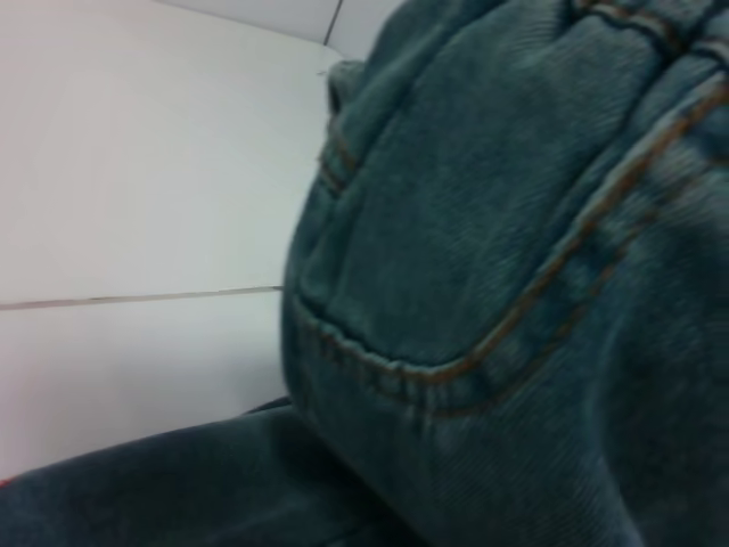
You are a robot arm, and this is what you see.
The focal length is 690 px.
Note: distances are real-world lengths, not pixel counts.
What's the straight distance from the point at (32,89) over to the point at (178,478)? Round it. I get 0.40 m.
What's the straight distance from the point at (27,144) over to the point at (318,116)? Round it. I get 0.36 m.
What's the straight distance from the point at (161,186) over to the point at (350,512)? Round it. I get 0.29 m.
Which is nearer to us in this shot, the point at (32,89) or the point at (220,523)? the point at (220,523)
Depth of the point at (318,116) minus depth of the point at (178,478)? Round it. 0.52 m more distance.
